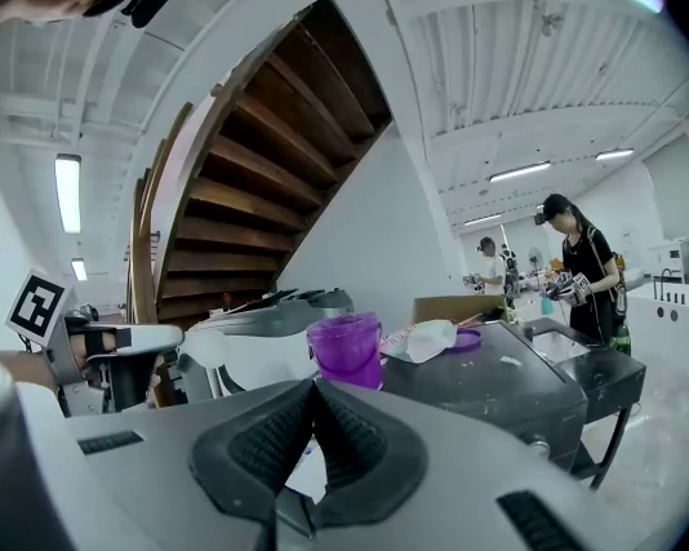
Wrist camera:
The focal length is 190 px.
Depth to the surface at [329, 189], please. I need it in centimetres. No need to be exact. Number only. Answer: 184
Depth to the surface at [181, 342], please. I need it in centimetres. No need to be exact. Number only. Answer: 17
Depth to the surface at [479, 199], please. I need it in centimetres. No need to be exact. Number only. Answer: 387
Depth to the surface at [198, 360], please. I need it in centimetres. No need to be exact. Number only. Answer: 18
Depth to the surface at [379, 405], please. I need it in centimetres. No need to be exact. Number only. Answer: 7
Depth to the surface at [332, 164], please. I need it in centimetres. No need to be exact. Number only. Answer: 174
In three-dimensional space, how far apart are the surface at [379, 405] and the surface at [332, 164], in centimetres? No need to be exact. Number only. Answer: 201
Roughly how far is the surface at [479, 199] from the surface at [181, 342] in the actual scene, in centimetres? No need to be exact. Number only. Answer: 523
